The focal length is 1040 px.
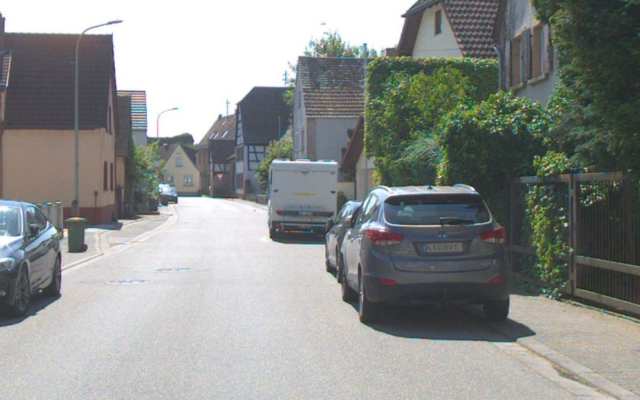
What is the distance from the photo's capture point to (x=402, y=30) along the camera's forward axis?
1655 inches

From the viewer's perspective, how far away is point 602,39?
10.5 meters

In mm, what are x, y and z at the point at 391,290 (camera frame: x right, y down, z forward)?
(843, 1031, 12515)

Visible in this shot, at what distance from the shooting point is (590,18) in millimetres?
10732

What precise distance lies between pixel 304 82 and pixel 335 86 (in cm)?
199

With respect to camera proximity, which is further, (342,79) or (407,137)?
(342,79)

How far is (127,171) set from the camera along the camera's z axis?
60.7m

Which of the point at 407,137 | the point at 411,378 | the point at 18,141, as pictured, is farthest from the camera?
the point at 18,141

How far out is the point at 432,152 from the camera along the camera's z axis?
22206 millimetres

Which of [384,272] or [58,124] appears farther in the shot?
[58,124]

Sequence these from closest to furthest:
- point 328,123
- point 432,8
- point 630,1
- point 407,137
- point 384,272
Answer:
point 630,1 < point 384,272 < point 407,137 < point 432,8 < point 328,123

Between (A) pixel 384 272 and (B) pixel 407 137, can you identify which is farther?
(B) pixel 407 137

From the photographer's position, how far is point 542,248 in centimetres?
1671

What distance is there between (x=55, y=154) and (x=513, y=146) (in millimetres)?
33534

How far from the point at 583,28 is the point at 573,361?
125 inches

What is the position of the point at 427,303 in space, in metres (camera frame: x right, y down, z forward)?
(1.27, 1.17, 12.56)

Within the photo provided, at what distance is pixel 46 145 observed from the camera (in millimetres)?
48072

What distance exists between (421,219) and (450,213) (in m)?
0.36

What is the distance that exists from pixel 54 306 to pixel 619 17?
880cm

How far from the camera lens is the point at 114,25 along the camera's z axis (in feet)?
138

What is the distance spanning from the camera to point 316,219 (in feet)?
119

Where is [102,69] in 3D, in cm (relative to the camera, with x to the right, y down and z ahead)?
(-1073, -613, 5046)

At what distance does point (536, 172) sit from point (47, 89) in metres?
35.4
